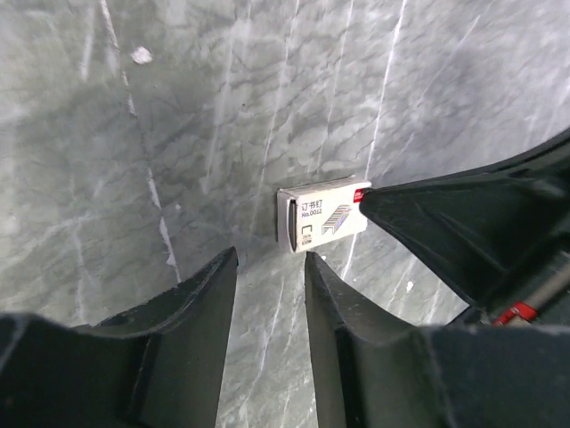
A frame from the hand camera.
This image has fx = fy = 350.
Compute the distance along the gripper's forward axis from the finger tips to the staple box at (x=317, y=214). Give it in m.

In the gripper's forward direction, the gap from the tips to the staple box at (x=317, y=214) measures 0.036 meters.

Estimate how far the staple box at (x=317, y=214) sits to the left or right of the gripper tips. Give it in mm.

To be in line with the staple box at (x=317, y=214), the fingertips should slide 23 millimeters to the right.

